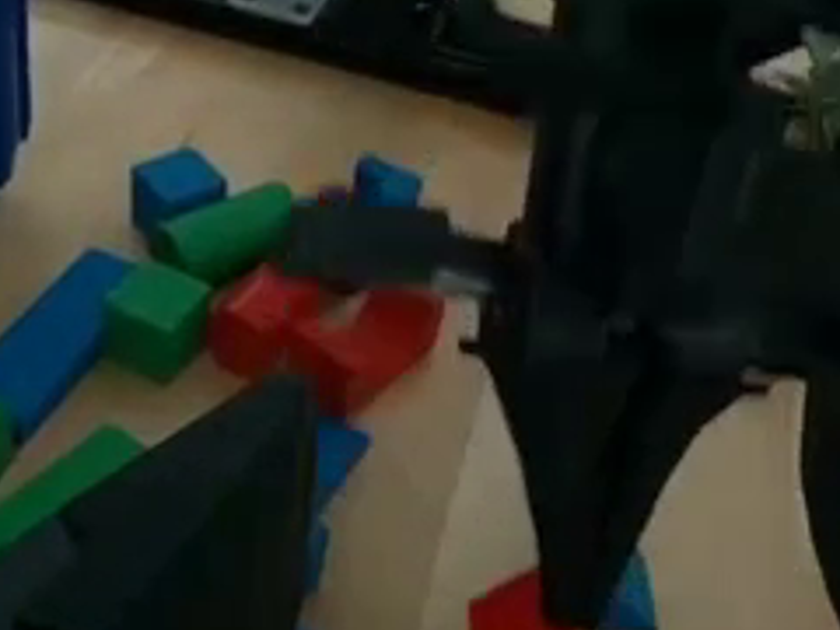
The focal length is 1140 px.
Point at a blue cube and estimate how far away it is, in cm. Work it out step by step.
Pixel: (173, 183)
Opposite edges: (132, 202), (212, 168)
Apparent size = sqrt((212 - 132)^2 + (202 - 168)^2) = 87 px
Physical size: about 3.7 cm
Distance = focal length * physical size / apparent size = 1140 * 3.7 / 87 = 48.5 cm
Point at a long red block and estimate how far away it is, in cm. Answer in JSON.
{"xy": [253, 320], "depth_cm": 43.0}
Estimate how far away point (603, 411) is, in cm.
28.7
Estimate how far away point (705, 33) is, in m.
0.286
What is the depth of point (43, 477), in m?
0.374
